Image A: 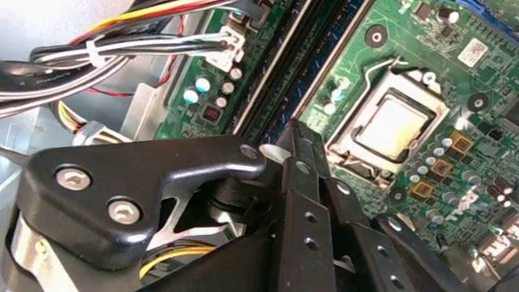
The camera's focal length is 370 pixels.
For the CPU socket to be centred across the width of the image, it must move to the left.
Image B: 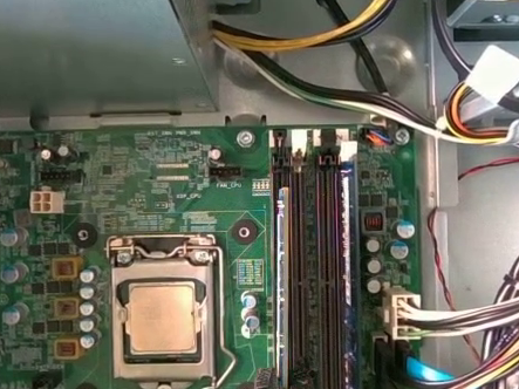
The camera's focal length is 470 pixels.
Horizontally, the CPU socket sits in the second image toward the left.
